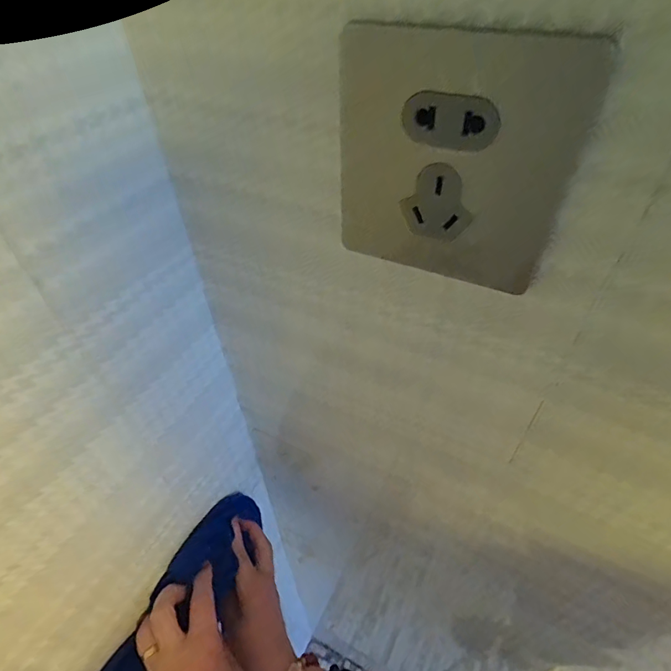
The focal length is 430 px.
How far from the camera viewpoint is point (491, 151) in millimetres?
151

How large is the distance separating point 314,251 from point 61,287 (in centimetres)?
12.5

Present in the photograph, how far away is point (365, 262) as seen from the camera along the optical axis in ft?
0.69

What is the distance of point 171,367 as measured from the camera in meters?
0.30

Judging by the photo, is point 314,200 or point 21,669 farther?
point 21,669

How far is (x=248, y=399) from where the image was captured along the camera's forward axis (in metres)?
0.39

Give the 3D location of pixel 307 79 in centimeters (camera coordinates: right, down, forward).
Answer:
(-1.1, -9.9, 16.8)

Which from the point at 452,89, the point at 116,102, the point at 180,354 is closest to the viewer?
the point at 452,89

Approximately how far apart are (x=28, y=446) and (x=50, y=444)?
0.01 m

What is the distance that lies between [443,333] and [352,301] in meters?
0.05

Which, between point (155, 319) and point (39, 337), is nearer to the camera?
point (39, 337)

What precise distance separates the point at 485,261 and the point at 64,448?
240 millimetres

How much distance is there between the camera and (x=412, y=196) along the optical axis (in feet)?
0.58

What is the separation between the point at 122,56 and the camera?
199 mm

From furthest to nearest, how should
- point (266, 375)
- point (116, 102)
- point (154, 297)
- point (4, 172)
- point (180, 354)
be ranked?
1. point (266, 375)
2. point (180, 354)
3. point (154, 297)
4. point (116, 102)
5. point (4, 172)

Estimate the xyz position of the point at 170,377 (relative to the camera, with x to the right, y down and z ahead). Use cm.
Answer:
(-11.4, 2.9, 30.0)

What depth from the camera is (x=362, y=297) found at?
232 mm

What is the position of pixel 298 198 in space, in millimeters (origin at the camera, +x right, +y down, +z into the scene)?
(-18, -66, 210)

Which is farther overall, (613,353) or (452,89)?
(613,353)

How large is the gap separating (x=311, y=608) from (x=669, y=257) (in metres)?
1.22

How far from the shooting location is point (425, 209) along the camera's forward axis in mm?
176

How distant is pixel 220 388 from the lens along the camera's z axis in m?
0.36

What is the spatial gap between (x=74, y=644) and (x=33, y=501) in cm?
14.3
